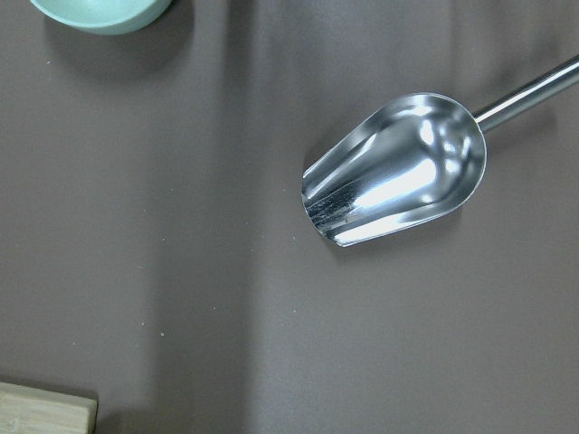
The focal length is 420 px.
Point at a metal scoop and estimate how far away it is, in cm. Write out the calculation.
Position in the image: (411, 163)
Endpoints: (426, 93), (467, 199)
Size in pixels = sqrt((467 - 426)**2 + (199 - 93)**2) = 114 px
Real size ~ 8.9 cm
Depth = focal length * real size / size in pixels = 420 * 8.9 / 114 = 32.8 cm
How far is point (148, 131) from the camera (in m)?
0.370
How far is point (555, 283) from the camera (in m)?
0.360
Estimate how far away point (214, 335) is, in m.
0.368
